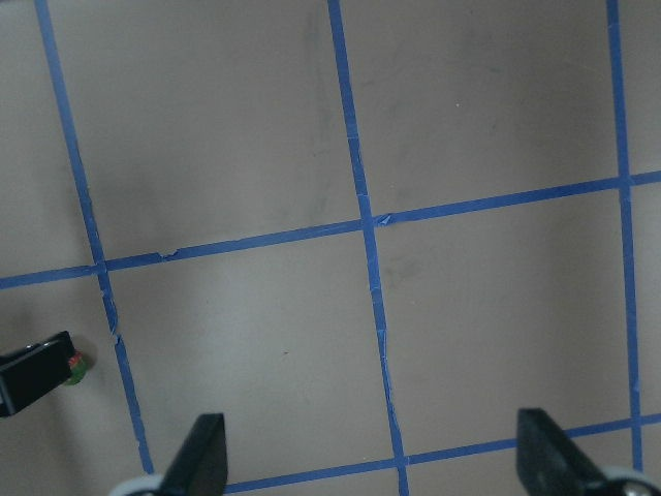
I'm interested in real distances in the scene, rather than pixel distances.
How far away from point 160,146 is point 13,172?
5.11 inches

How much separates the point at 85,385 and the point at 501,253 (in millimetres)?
405

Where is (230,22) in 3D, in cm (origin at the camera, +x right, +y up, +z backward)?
(-8.4, 19.0, -40.0)

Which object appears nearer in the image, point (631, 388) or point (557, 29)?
point (557, 29)

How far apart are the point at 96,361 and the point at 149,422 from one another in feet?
0.25

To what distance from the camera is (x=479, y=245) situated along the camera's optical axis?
436 mm

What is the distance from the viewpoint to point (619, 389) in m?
0.46

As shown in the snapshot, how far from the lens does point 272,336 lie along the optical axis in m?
0.45

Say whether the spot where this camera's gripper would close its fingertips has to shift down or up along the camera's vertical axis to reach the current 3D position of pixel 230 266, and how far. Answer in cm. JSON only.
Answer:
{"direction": "up", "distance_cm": 4.3}

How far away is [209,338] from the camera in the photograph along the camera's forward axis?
0.44 metres

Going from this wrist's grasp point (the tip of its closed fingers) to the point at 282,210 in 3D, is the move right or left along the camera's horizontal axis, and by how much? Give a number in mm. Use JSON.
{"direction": "left", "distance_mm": 56}

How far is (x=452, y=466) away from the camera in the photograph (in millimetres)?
472

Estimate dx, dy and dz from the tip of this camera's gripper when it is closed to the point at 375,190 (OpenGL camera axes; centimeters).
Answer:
(2.7, 11.0, -26.6)

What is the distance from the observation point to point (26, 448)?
1.497ft

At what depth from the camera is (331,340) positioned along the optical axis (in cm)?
44.8

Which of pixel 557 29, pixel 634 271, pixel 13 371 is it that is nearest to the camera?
pixel 13 371

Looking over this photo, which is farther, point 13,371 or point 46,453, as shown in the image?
point 46,453

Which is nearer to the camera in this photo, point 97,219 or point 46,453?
point 97,219

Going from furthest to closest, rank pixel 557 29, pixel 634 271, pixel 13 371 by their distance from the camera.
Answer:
pixel 634 271
pixel 557 29
pixel 13 371

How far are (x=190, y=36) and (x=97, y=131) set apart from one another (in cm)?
11.4

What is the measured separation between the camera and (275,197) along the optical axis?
42.5cm

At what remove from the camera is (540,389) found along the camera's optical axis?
0.46 metres

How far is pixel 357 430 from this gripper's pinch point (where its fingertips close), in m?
0.33

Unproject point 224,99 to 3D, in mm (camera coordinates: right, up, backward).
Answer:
(-92, 128, -410)

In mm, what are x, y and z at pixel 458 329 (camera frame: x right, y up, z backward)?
(118, -74, -449)

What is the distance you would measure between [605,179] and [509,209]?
3.54 inches

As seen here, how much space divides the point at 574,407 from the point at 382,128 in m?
0.33
